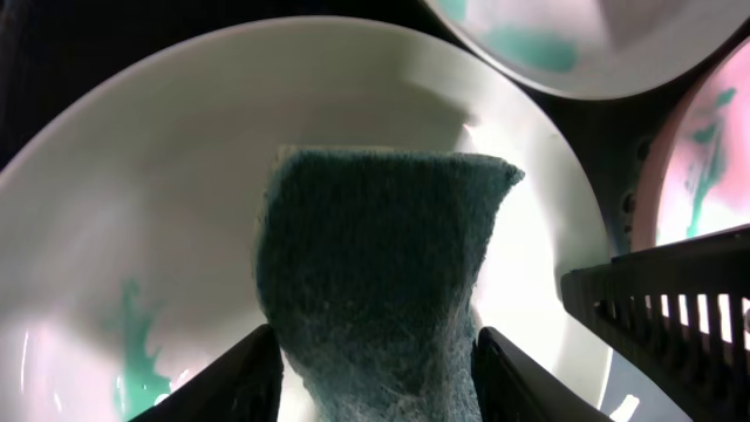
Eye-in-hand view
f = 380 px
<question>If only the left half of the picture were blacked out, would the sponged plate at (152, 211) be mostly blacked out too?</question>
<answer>yes</answer>
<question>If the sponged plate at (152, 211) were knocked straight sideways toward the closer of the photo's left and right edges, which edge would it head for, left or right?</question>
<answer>left</answer>
